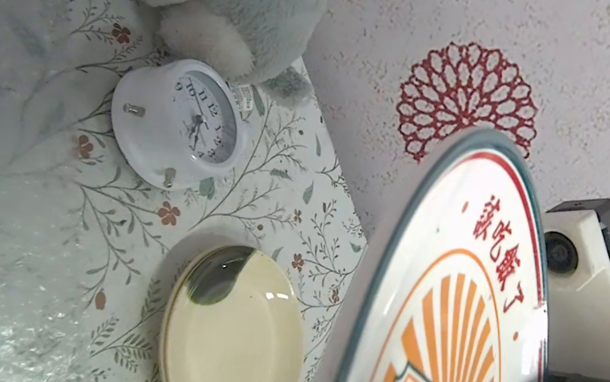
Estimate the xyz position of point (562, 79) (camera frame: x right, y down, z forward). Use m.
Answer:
(0.294, -0.121, 0.532)

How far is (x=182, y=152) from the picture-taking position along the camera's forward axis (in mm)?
391

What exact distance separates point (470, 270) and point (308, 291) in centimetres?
44.4

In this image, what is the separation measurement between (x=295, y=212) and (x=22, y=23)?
0.942 feet

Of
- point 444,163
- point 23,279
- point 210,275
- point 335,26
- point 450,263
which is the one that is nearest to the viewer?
point 444,163

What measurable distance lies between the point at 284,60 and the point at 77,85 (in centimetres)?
13.8

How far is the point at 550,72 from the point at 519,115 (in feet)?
0.19

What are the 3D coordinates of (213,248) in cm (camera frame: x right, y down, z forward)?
(-7.3, 4.8, 47.3)

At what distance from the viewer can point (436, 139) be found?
64.2 centimetres

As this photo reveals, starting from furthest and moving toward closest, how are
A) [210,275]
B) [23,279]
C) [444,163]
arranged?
[210,275] > [23,279] > [444,163]

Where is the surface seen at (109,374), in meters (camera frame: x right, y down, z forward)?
(-0.124, 0.117, 0.382)

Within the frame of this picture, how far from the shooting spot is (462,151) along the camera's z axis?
0.355ft

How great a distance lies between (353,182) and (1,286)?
0.46m

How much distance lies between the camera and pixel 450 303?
13.1cm

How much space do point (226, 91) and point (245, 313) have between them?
180 millimetres

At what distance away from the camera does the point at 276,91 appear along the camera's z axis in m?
0.51

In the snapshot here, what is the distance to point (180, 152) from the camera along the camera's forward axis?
0.39 metres

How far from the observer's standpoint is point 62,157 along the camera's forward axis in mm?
381

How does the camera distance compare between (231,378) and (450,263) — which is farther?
(231,378)

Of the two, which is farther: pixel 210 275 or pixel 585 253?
pixel 210 275

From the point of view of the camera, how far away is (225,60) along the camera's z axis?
0.41 m

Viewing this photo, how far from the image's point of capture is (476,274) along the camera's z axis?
0.14 m

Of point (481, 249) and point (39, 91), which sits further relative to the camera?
point (39, 91)
